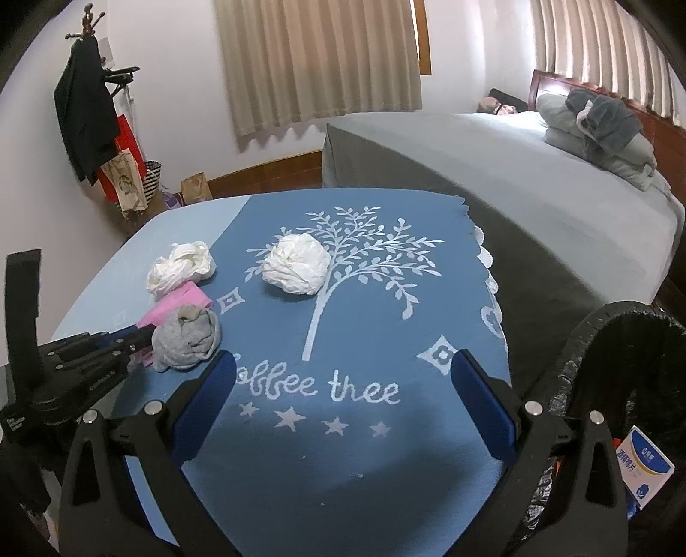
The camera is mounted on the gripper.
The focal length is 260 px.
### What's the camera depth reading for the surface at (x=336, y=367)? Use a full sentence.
The surface at (x=336, y=367) has a depth from the camera of 17.1 cm.

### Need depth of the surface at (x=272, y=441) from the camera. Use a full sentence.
Looking through the camera, the surface at (x=272, y=441) is about 13.4 cm away.

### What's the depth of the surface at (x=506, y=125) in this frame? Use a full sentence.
The surface at (x=506, y=125) is at a depth of 119.0 cm.

